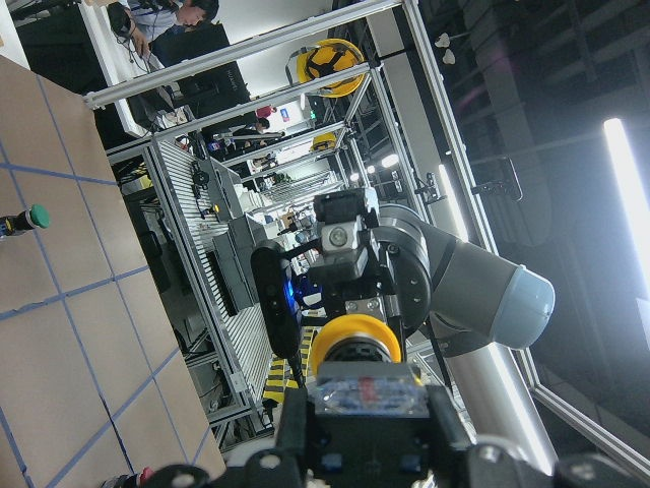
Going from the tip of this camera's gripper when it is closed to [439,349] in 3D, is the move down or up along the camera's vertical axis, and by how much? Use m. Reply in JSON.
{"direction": "down", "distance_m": 0.063}

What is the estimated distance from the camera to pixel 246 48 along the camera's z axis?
1293 millimetres

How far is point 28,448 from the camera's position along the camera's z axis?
0.624m

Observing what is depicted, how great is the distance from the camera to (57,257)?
85.7 cm

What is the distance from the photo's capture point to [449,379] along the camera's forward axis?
563mm

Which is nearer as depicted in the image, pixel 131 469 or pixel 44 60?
pixel 131 469

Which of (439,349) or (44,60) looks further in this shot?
(44,60)

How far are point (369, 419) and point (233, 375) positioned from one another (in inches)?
73.90

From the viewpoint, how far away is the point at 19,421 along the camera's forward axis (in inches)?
24.59

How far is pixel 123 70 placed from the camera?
200.6cm

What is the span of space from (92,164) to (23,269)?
0.487 meters

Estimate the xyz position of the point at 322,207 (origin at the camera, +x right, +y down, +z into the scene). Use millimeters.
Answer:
(-3, -18, 226)

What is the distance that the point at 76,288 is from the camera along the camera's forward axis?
0.886m

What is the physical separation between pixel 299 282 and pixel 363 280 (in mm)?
105

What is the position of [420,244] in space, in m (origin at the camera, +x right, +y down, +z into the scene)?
(0.071, -0.001, 0.358)

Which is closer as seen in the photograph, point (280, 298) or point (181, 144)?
point (280, 298)

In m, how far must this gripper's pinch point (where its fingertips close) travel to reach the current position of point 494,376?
0.408

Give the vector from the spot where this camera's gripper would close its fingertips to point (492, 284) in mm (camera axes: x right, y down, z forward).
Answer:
(132, -24, 254)

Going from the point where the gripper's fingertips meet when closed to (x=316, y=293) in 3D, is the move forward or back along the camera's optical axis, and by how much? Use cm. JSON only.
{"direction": "forward", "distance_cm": 18.9}

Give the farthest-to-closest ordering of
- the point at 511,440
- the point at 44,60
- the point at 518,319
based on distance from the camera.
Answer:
the point at 44,60 > the point at 511,440 > the point at 518,319

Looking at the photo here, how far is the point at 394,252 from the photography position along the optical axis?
0.299 m

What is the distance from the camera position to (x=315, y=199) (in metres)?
0.231

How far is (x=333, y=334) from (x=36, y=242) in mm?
793

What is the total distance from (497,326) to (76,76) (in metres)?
1.977

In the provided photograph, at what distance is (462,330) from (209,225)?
75.23 inches

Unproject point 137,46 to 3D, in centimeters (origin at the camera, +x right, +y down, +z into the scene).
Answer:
(-92.0, -96.5, 227.5)

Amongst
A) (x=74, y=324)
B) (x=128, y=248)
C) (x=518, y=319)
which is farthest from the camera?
(x=128, y=248)
